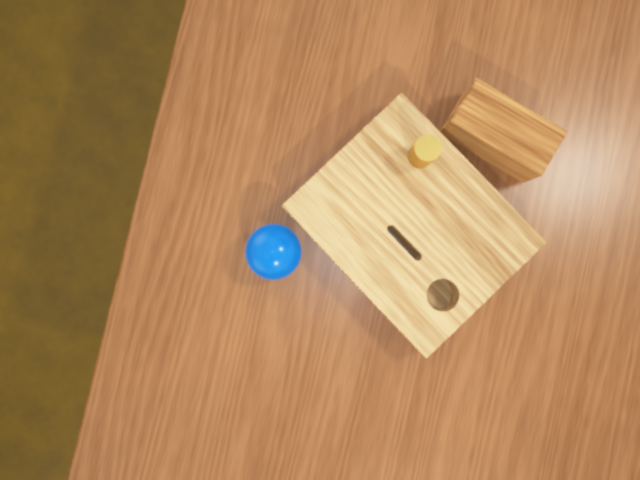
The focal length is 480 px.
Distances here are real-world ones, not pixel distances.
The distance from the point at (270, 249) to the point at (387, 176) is 10.3cm.
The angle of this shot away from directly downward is 2°.
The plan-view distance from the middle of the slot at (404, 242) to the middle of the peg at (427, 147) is 6.6cm.
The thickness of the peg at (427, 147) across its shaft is 1.9cm.
